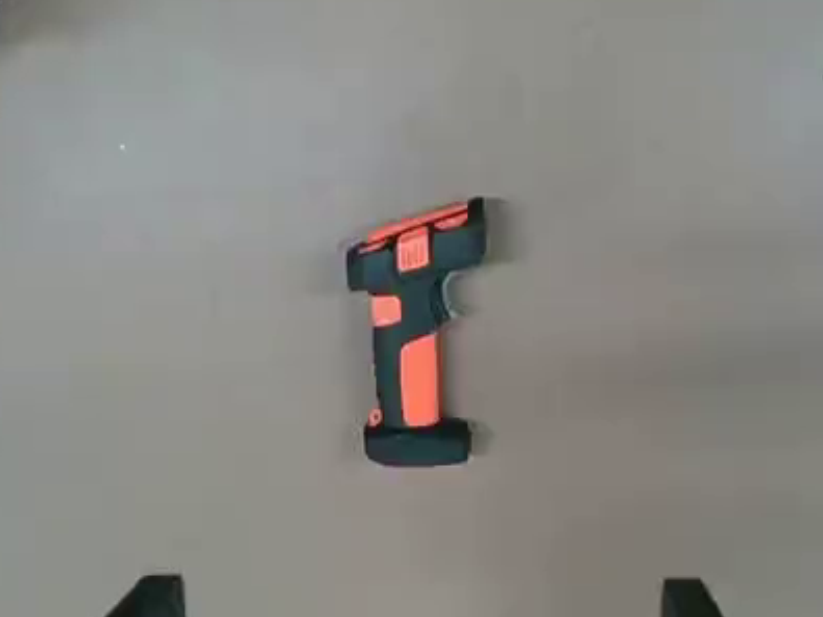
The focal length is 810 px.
To center the orange-and-black scanner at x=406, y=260 on the tool axis, the gripper moves 0.042 metres left and 0.047 metres up.
The remaining forward travel before the fingers are even with the orange-and-black scanner is 0.396 metres.
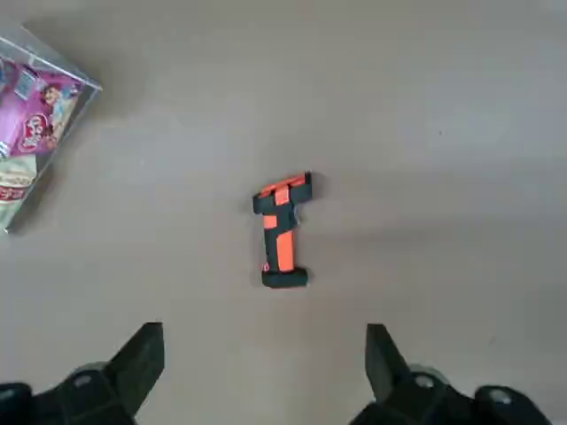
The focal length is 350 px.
The remaining forward travel before the fingers are even with the orange-and-black scanner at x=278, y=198 is 0.399 metres.
